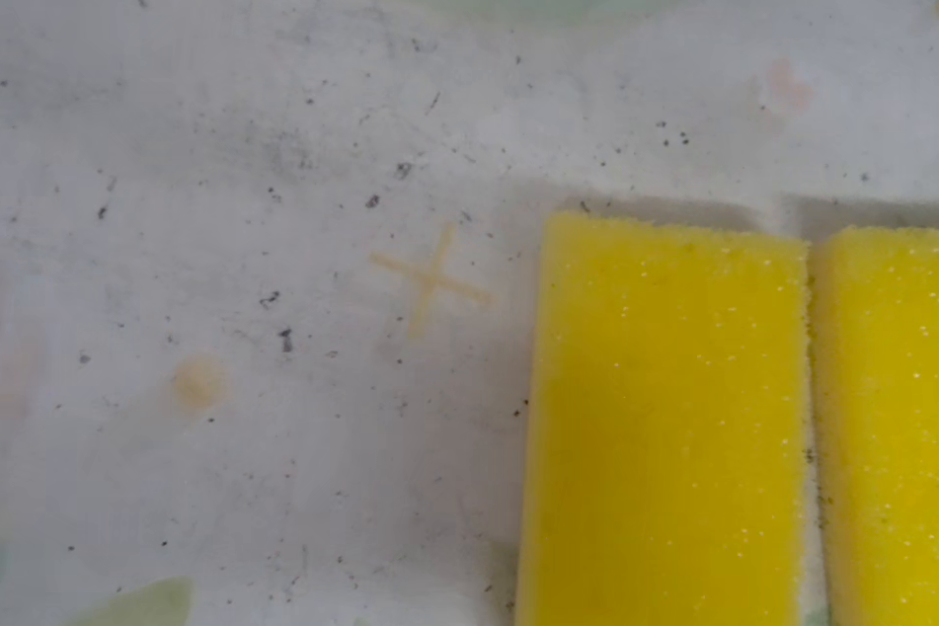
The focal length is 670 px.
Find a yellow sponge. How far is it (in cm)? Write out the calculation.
Position in the image: (658, 568)
Edges: (526, 470), (803, 485)
Apparent size = sqrt((803 - 526)^2 + (485 - 470)^2) = 277 px
True size: about 6.8 cm
Depth = focal length * true size / apparent size = 670 * 6.8 / 277 = 16.4 cm
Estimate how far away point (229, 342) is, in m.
0.171
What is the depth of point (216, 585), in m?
0.164
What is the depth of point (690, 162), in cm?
19.2
